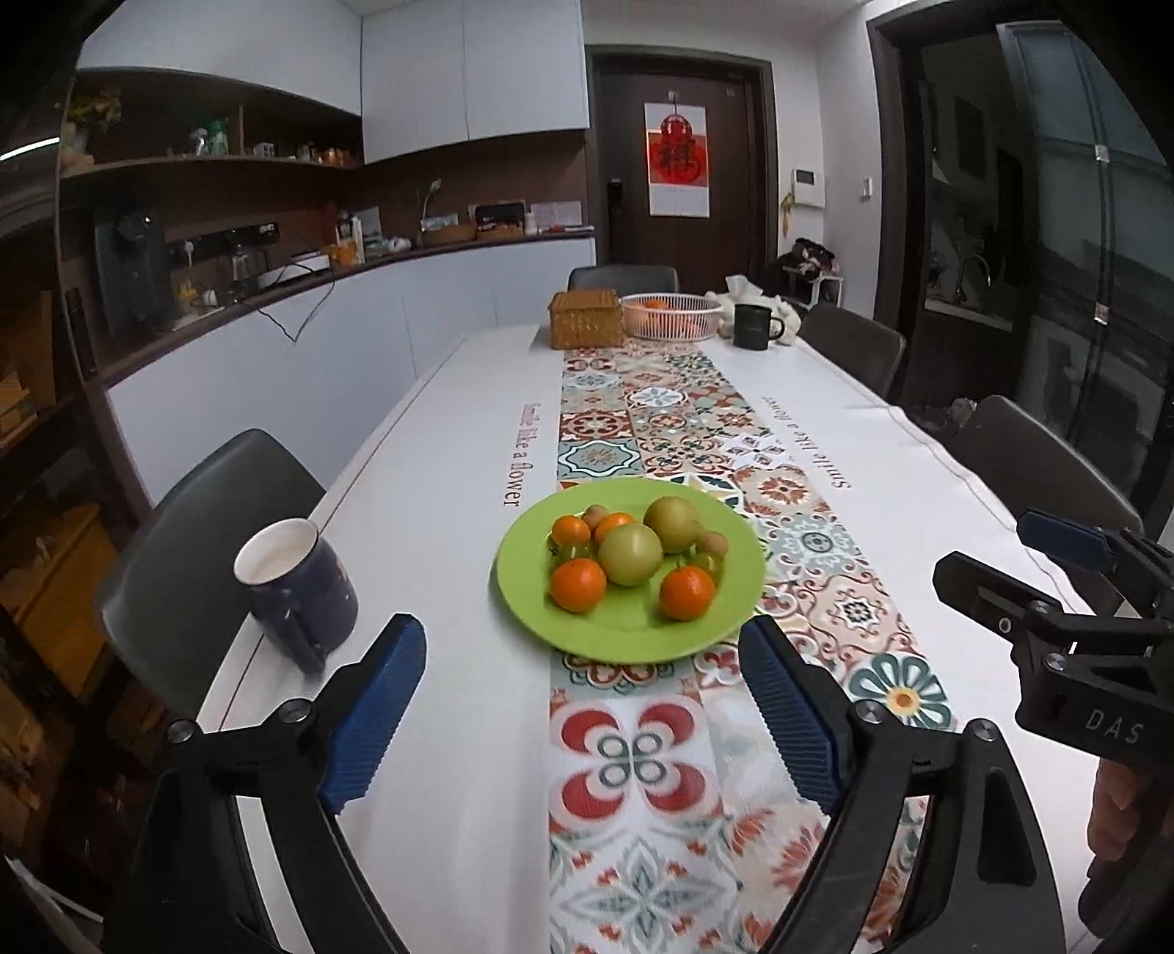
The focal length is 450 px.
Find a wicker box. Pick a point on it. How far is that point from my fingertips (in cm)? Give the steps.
Where the fingertips would meet: at (581, 616), depth ≈ 13.1 cm
Wicker box: at (585, 318), depth ≈ 90.6 cm
Ahead = object depth − fingertip depth = 90.6 − 13.1 = 77.5 cm
Right of the fingertips ≈ 0.9 cm
Down from the fingertips ≈ -41.9 cm
Distance = √(ahead² + right² + down²) = √(77.5² + 0.9² + (-41.9)²) = 88.1 cm
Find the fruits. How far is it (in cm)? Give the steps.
Pixel: (629, 555)
Edges: (603, 569), (660, 540)
Size in the image = √((660 − 603)² + (569 − 540)²) = 64 px
Actual size ≈ 4.8 cm
Depth = focal length × actual size / size in the image = 450 × 4.8 / 64 = 33.8 cm
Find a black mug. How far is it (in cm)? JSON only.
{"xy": [756, 327], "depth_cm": 88.8}
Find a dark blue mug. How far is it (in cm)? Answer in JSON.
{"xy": [298, 588], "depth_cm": 27.0}
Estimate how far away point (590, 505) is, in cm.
43.2
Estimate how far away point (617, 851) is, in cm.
19.0
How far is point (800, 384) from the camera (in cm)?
73.9
